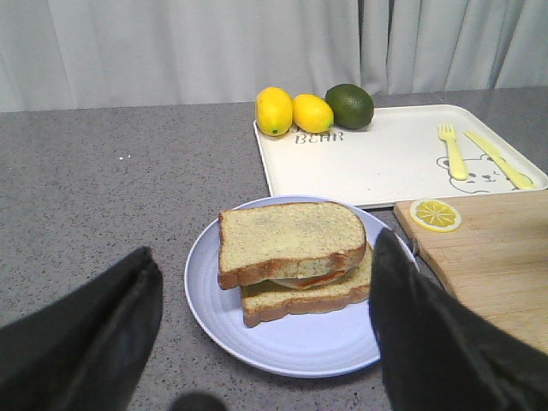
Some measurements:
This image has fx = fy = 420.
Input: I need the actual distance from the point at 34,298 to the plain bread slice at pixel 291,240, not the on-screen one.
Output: Around 0.256m.
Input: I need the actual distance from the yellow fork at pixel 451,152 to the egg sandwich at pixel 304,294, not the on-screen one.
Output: Around 0.371m.
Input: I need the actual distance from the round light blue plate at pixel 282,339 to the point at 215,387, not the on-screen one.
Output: Around 0.070m.
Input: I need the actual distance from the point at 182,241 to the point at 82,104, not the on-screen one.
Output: Around 0.418m.
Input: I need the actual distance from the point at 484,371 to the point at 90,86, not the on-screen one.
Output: Around 0.783m.
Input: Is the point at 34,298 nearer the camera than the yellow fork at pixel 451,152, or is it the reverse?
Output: It looks like the point at 34,298 is nearer.
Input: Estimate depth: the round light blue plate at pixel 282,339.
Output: The round light blue plate at pixel 282,339 sits about 0.376m away.
